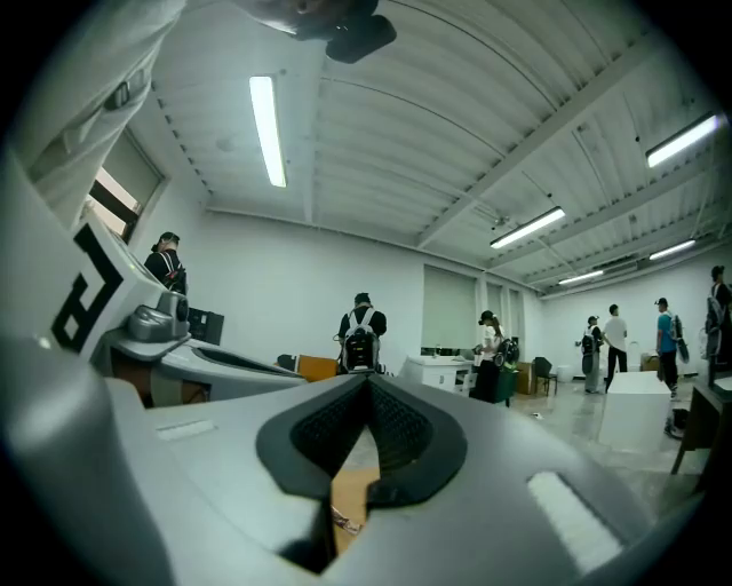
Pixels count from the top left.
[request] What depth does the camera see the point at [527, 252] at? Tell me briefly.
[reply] The point at [527, 252] is at a depth of 250.8 centimeters.
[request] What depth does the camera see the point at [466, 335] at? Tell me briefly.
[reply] The point at [466, 335] is at a depth of 330.6 centimeters.
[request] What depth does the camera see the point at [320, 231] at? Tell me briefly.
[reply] The point at [320, 231] is at a depth of 280.8 centimeters.
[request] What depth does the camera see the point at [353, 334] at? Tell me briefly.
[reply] The point at [353, 334] is at a depth of 156.3 centimeters.
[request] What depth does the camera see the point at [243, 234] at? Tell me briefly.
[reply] The point at [243, 234] is at a depth of 243.6 centimeters.
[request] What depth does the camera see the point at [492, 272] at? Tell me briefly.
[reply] The point at [492, 272] is at a depth of 364.1 centimeters.
